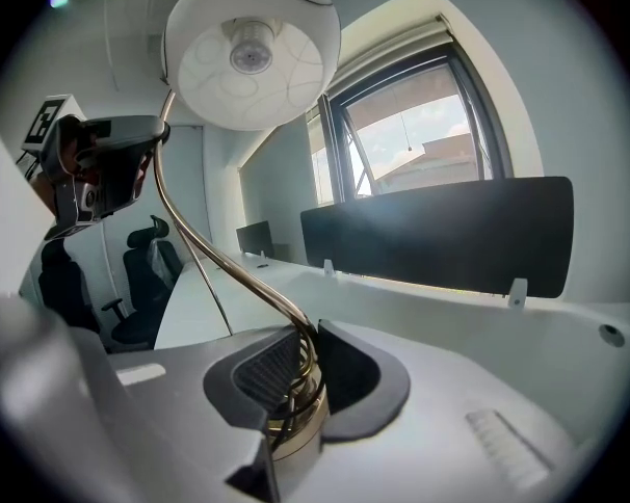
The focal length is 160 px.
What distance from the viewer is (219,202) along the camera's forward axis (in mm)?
1552

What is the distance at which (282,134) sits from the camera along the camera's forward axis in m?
0.911

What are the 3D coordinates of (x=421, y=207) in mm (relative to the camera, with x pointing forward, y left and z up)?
(300, -235, 96)

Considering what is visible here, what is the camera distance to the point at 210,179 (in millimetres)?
1457

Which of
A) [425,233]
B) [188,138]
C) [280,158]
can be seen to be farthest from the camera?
[188,138]

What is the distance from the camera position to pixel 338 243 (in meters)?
0.521

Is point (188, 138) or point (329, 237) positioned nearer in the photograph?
point (329, 237)

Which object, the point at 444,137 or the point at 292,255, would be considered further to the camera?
the point at 292,255

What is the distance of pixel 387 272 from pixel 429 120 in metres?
0.666

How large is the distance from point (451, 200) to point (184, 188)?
2.042 m

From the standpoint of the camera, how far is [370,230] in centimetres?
41.5

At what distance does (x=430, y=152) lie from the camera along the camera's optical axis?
0.487 meters

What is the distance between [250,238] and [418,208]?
115.0 centimetres

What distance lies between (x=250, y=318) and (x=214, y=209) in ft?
5.344

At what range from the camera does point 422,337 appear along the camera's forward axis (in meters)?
0.217

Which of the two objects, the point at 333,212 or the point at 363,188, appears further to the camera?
the point at 363,188

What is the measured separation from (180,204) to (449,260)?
2.038 meters

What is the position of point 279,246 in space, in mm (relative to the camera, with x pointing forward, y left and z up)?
(1233, 286, 37)

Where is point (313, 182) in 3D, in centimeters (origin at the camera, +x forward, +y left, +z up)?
(80.8, 0.9, 37.6)

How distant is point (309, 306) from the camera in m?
0.390

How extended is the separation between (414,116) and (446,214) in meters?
0.574

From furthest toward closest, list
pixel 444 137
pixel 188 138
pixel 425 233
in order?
1. pixel 188 138
2. pixel 444 137
3. pixel 425 233

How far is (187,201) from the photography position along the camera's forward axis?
1348mm
